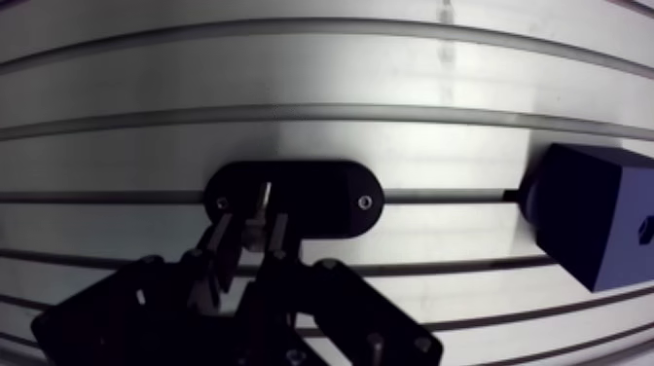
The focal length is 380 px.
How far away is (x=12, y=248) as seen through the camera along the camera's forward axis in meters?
0.229

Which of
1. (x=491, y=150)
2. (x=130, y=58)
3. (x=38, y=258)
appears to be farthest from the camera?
(x=38, y=258)

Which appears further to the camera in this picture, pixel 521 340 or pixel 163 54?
pixel 521 340

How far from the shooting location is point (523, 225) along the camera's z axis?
0.230m

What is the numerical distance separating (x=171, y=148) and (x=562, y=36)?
26.0 centimetres

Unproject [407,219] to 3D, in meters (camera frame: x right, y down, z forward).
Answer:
(0.052, 0.016, 0.227)

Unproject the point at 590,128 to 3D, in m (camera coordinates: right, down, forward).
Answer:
(0.192, -0.047, 0.215)

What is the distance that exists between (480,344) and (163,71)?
0.296 meters

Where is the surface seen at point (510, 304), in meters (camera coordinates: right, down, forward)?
(0.142, 0.084, 0.249)

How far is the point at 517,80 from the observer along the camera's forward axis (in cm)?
20.2

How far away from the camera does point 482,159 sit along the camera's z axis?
21.7 centimetres

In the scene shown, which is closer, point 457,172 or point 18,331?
point 457,172

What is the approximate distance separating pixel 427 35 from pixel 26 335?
0.421 m

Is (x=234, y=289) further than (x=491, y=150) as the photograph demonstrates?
Yes

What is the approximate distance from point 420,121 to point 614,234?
0.132 meters

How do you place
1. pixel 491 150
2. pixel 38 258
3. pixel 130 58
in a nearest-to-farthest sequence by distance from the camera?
pixel 130 58
pixel 491 150
pixel 38 258

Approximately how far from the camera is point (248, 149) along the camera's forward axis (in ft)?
0.698

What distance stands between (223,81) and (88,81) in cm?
9.4

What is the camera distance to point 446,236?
0.231 m

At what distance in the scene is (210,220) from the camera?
0.212 meters

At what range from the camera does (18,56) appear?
0.613ft

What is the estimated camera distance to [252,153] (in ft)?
0.700

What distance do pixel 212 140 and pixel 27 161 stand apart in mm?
152
